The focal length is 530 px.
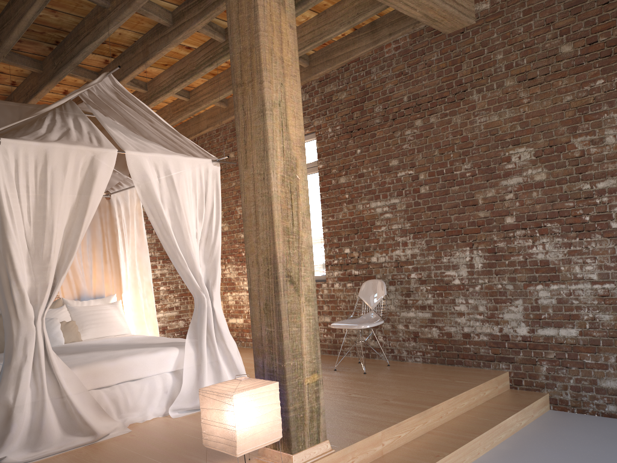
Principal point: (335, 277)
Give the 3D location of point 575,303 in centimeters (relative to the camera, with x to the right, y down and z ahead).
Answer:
(200, 22, 441)

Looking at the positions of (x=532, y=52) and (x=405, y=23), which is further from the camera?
(x=405, y=23)

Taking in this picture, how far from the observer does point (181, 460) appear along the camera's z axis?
320cm

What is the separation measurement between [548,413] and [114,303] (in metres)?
4.68

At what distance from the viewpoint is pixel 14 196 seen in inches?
138

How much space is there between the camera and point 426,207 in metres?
5.31

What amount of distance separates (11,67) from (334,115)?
3.47 metres

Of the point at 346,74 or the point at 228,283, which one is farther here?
the point at 228,283

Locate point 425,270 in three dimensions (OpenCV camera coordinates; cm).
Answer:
(91, -7, 538)

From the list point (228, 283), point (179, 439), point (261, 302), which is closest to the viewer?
point (261, 302)

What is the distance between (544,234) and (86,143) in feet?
12.2

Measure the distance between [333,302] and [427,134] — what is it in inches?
86.4

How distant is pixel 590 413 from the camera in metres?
4.39

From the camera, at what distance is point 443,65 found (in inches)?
200

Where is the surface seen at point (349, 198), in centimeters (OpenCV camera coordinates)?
(16, -90, 600)

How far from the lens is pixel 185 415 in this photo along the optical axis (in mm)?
4204

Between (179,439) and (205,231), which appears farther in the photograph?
(205,231)

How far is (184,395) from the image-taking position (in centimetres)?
433

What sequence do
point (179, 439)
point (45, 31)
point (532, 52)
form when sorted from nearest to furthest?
point (179, 439) < point (532, 52) < point (45, 31)

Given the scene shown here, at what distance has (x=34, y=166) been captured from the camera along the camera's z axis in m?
3.62

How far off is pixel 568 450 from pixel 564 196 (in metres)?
2.03

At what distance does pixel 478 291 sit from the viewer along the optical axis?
5000 millimetres

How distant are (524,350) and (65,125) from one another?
423 centimetres
